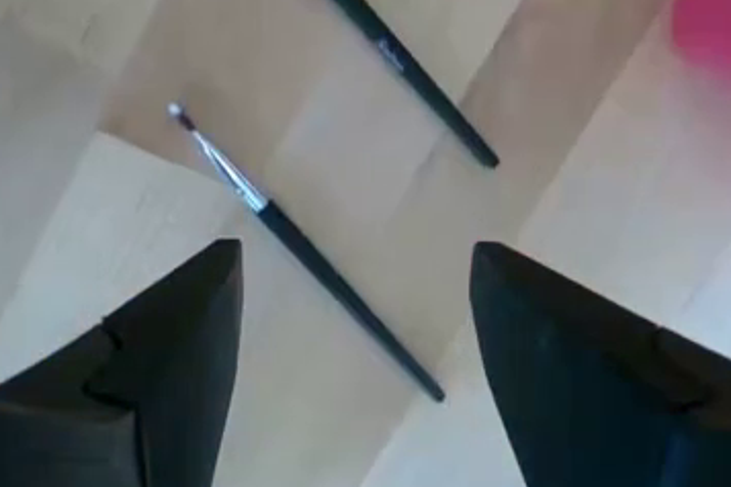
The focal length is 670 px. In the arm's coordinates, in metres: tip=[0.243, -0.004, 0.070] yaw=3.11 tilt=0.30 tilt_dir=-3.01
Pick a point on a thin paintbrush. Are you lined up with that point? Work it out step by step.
Thin paintbrush: at (256, 201)
Where the gripper would land: (251, 131)
Error right in the picture ≈ 0.001 m
Error up in the picture ≈ -0.021 m
Picture right, in the arm's axes = (cos(yaw), sin(yaw)) = (cos(3.11), sin(3.11)) = (-1.000, 0.032)
Picture up, in the arm's axes = (-sin(yaw), cos(yaw)) = (-0.032, -1.000)
Move = error right × picture right + error up × picture up = 0.001 × (-1.000, 0.032) + (-0.021) × (-0.032, -1.000) = (0.000, 0.021) m
New position = tip + move = (0.243, -0.004) + (0.000, 0.021) = (0.243, 0.017) m
Distance to move = √(0.000² + 0.021²) = 0.021 m
Lined up (within 0.02 m)? 0.021 ≥ 0.02, so no
